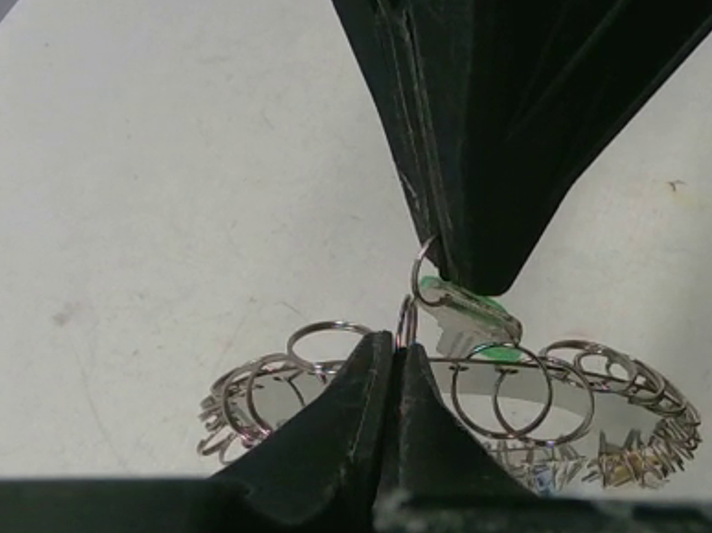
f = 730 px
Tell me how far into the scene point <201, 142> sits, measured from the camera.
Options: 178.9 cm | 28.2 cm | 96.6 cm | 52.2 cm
52.2 cm
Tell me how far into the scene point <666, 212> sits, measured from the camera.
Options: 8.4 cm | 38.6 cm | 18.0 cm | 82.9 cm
38.6 cm
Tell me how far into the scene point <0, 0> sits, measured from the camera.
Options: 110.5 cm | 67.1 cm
67.1 cm
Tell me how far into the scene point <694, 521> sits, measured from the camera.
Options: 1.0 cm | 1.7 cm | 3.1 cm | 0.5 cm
3.1 cm
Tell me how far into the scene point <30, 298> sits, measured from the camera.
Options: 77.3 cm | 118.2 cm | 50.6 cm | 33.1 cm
50.6 cm
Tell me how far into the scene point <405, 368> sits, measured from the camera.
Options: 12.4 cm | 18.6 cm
12.4 cm
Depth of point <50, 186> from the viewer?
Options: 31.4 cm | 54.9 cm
54.9 cm
